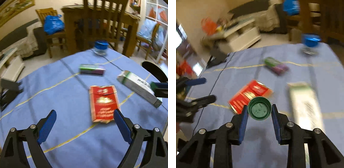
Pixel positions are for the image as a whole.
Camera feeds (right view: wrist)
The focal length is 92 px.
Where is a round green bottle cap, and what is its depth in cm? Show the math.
Position in the image: (259, 109)
Opposite edges: (247, 108), (271, 108)
Apparent size = 271 − 247 = 24 px
Real size ≈ 3.0 cm
Depth = focal length × real size / apparent size = 92 × 3.0 / 24 = 11.5 cm
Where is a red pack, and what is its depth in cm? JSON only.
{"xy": [249, 95], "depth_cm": 21.8}
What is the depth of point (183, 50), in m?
2.62
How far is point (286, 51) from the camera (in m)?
0.31
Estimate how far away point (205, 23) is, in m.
1.34
